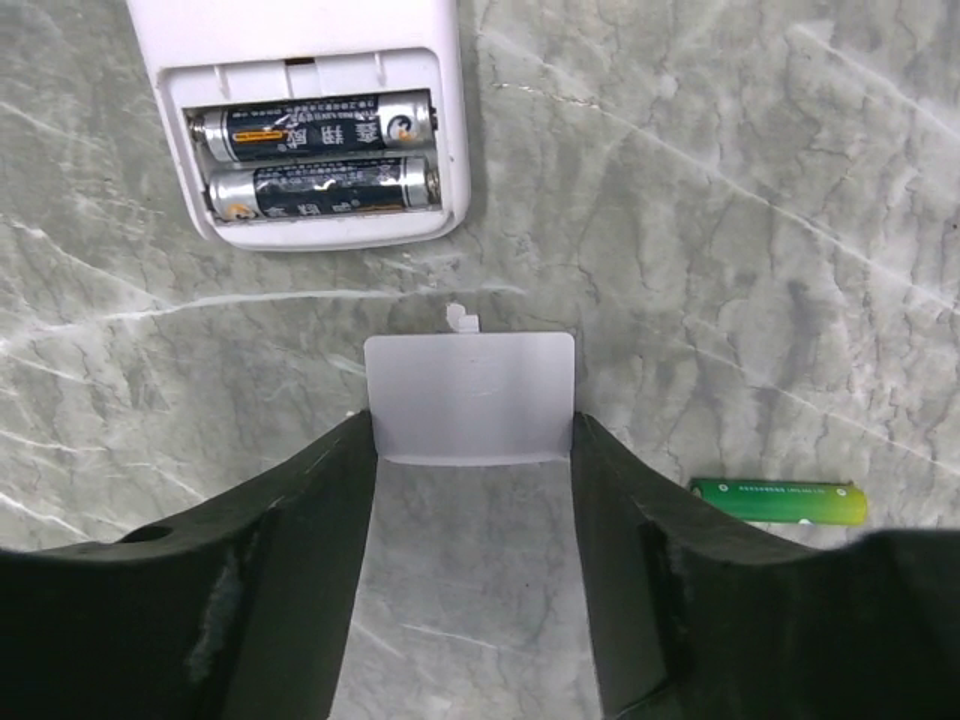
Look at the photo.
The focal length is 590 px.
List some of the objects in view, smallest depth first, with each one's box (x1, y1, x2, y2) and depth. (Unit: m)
black silver battery: [189, 90, 434, 162], 0.107 m
black silver battery: [207, 158, 440, 222], 0.112 m
green battery: [690, 478, 867, 525], 0.151 m

